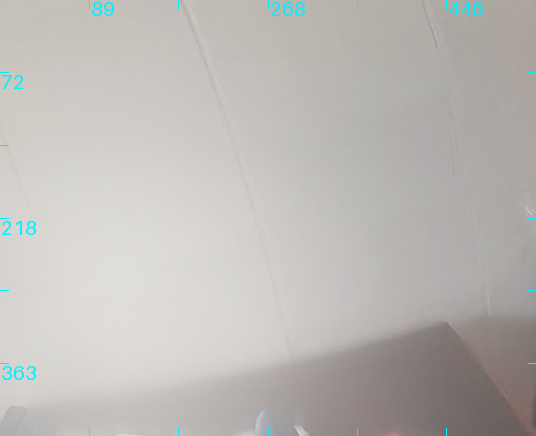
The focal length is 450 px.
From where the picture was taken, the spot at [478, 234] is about 681 mm away.
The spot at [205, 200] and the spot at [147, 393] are 332 mm apart.
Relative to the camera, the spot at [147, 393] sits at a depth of 678 mm.
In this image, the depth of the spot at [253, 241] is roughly 682 mm.
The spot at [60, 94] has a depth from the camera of 631 mm.
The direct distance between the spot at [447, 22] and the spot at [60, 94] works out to 619 mm.
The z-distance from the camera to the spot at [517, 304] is 705 mm.
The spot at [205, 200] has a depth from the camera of 669 mm.
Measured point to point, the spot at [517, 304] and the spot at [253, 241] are 493 mm apart.
